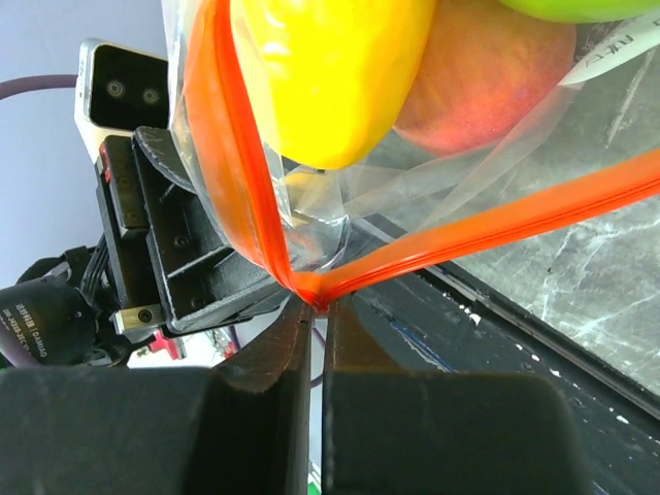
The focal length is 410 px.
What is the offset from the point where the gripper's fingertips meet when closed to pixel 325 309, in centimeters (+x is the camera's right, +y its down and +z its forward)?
(0.2, 0.1, -2.8)

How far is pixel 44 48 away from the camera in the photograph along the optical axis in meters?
0.453

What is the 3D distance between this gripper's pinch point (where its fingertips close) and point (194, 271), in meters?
0.066

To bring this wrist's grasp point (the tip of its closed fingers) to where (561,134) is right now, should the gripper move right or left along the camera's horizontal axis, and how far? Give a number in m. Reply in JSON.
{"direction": "right", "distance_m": 0.114}

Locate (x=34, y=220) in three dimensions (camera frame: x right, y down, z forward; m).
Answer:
(-0.403, -0.034, 0.531)

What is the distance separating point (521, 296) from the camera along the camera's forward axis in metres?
0.247

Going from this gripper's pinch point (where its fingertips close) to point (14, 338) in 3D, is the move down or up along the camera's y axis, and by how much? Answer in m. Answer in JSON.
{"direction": "down", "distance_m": 0.026}

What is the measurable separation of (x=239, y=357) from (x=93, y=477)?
56 millimetres

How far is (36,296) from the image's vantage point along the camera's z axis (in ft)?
0.688

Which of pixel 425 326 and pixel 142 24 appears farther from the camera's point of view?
pixel 142 24

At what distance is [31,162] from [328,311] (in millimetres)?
549

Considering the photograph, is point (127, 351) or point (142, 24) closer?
point (127, 351)

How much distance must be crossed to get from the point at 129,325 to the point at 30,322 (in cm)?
7.3

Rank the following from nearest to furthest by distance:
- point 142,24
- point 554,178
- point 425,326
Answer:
point 554,178 → point 425,326 → point 142,24

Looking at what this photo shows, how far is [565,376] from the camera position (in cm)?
24.1

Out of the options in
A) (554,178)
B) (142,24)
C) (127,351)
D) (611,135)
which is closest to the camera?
(611,135)

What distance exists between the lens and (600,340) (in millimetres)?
216

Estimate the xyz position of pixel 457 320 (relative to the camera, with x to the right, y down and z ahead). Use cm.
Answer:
(8.7, 5.5, 29.6)

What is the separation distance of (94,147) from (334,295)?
6.41 inches

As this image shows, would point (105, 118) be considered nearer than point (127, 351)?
Yes

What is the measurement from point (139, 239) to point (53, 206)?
451 mm

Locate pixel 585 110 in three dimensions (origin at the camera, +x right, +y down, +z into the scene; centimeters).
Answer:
(11.3, -6.2, 18.4)

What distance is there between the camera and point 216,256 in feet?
0.563

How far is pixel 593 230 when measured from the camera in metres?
0.199

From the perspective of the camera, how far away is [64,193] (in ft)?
1.768

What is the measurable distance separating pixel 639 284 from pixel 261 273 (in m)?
0.177

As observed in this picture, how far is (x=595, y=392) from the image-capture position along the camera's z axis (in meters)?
0.229
